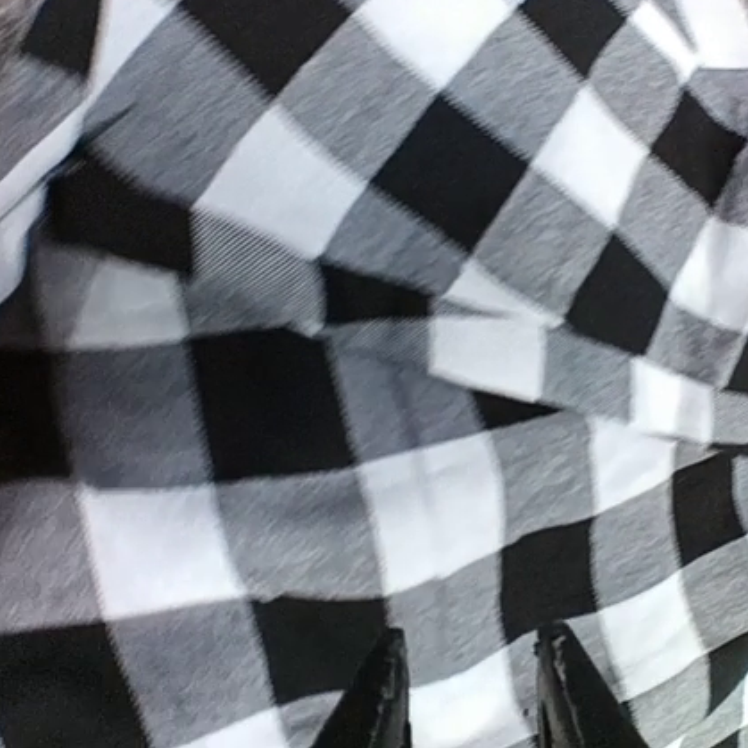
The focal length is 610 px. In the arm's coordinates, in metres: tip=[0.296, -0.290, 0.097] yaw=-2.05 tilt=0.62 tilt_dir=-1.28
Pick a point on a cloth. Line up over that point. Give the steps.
Cloth: pixel (450, 270)
Going straight down, the gripper lands at: (361, 539)
Offset right in the image ~ 0.032 m
Offset up in the image ~ 0.069 m
Image right, in the arm's axes = (cos(yaw), sin(yaw)) = (cos(-2.05), sin(-2.05)) = (-0.461, -0.887)
Image up, in the arm's axes = (-sin(yaw), cos(yaw)) = (0.887, -0.461)
Move = offset right * image right + offset up * image up = 0.032 * (-0.461, -0.887) + 0.069 * (0.887, -0.461) = (0.046, -0.060) m
Goal = tip + move = (0.296, -0.290) + (0.046, -0.060) = (0.342, -0.350) m
Distance to move = sqrt(0.046**2 + (-0.060)**2) = 0.076 m
Lined up to begin with (within 0.02 m)? 0.076 >= 0.02, so no
